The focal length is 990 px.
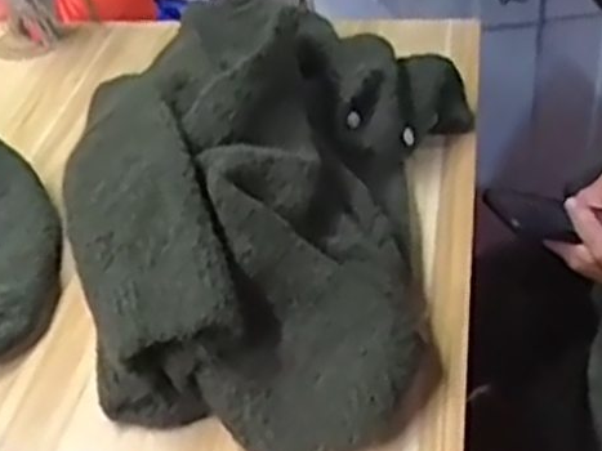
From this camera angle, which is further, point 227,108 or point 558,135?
point 558,135

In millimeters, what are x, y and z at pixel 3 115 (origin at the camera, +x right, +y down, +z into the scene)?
(-277, -103, 938)

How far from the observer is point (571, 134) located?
3.897 ft

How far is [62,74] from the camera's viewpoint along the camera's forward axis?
101.9 cm

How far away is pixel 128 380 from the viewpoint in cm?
64.1

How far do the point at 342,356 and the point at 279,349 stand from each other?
49 millimetres

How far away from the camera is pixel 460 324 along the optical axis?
0.672m

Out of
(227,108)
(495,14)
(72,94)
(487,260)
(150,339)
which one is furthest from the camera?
(495,14)

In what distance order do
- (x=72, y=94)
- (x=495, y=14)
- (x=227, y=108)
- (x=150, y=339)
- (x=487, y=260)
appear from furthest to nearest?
(x=495, y=14) > (x=72, y=94) > (x=487, y=260) > (x=227, y=108) > (x=150, y=339)

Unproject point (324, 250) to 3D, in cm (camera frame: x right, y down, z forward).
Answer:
(1.6, 1.8, 69.3)

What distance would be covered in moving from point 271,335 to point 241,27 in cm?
29.8

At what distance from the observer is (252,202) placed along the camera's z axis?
2.179 ft

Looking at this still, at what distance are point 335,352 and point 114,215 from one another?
18.0 cm

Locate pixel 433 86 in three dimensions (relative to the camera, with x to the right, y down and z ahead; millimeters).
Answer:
(109, -113, 808)

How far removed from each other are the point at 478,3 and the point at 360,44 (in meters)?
0.310

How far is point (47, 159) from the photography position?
0.884 m

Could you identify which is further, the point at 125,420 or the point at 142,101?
the point at 142,101

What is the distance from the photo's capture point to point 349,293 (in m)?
0.654

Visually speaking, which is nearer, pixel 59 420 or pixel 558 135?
pixel 59 420

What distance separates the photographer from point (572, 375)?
0.789m

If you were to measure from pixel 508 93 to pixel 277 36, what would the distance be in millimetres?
502

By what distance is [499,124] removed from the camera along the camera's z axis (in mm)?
1200

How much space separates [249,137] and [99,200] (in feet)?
0.371
